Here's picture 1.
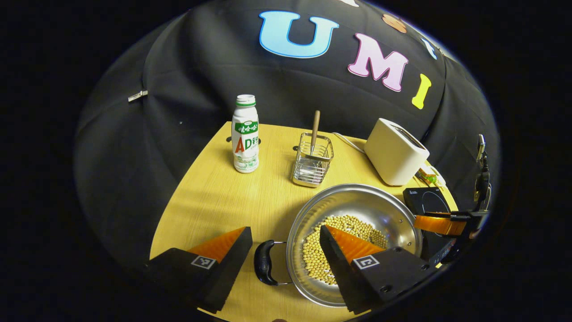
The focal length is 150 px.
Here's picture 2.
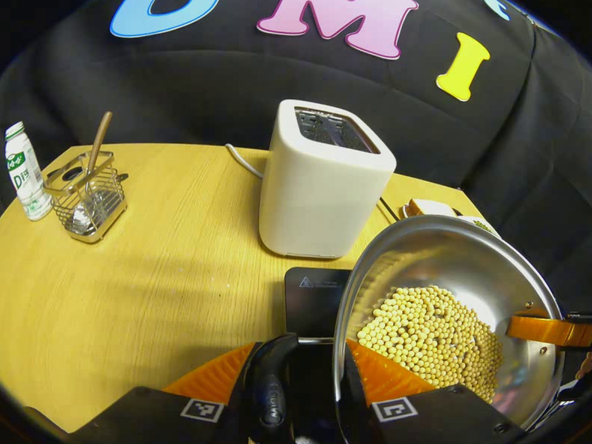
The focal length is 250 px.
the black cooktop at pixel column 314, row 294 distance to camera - 22 centimeters
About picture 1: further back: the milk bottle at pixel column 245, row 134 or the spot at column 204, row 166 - The spot at column 204, row 166
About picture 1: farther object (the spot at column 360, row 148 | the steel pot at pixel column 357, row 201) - The spot at column 360, row 148
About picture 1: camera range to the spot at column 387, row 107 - 58 centimeters
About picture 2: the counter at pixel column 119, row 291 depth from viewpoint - 21 centimeters
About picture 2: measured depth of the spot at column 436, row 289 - 21 centimeters
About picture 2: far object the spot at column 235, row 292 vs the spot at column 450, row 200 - The spot at column 450, row 200
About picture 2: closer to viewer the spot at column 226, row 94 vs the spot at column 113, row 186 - The spot at column 113, row 186
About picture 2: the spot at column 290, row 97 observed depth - 53 centimeters
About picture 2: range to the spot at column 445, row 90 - 52 centimeters
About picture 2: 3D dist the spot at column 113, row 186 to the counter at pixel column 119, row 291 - 17 centimeters
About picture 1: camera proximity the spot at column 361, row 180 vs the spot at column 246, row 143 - The spot at column 246, row 143
